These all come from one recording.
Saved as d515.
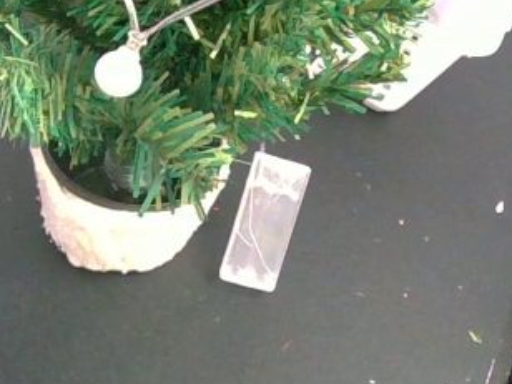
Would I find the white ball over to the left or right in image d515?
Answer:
left
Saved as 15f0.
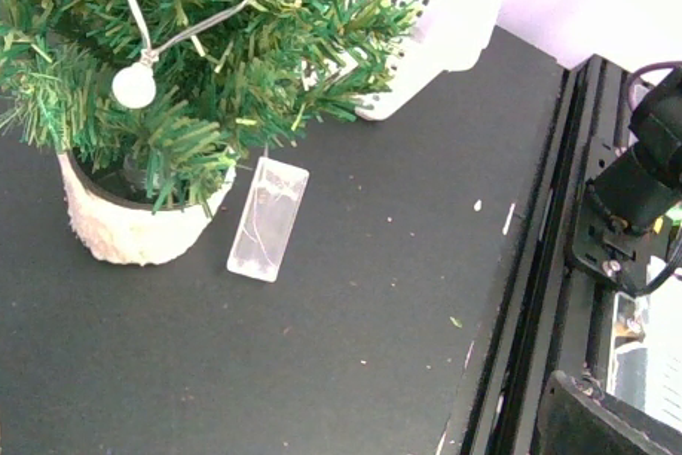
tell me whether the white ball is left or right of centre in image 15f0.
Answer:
left
